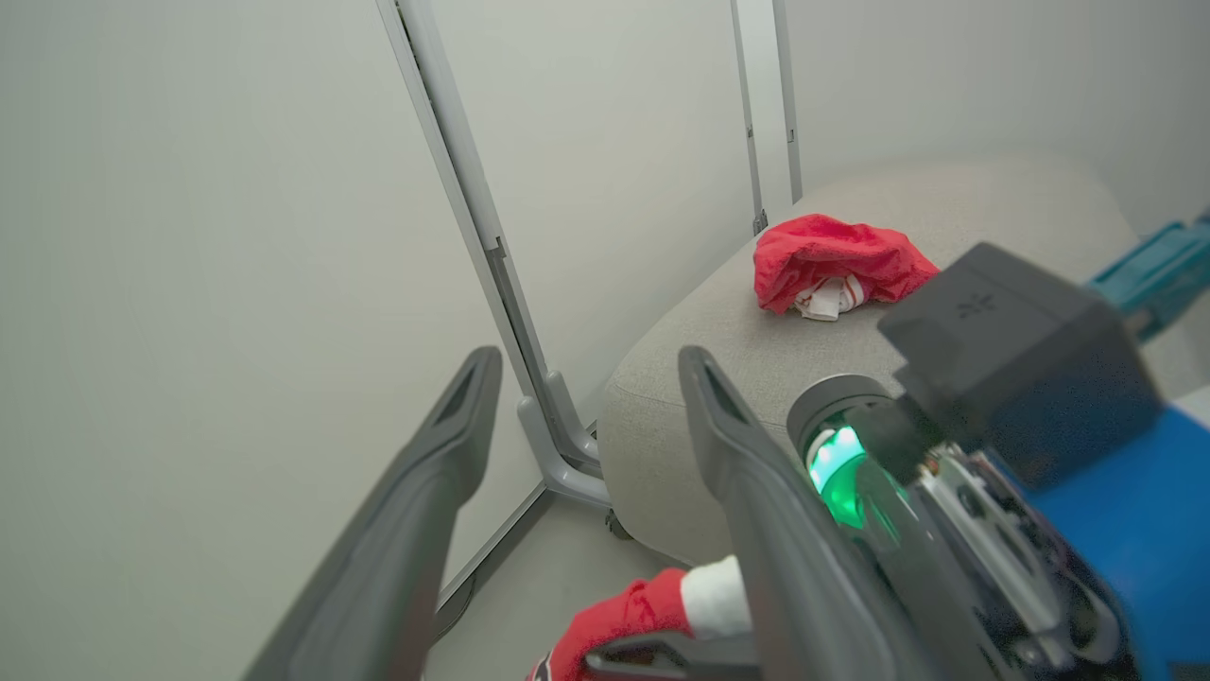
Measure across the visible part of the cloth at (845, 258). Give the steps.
Actual size: about 9.4 cm
Edge pixels: (839, 312), (850, 224)
Size in the image = sqrt((850 - 839)^2 + (312 - 224)^2) = 89 px
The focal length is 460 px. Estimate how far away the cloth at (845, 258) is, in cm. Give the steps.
Depth = focal length * actual size / size in the image = 460 * 9.4 / 89 = 48.6 cm
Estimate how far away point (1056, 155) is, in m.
0.825
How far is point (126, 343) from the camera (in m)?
0.397
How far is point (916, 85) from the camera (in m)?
1.012
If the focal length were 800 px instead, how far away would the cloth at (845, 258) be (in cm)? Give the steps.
Depth = focal length * actual size / size in the image = 800 * 9.4 / 89 = 84.5 cm
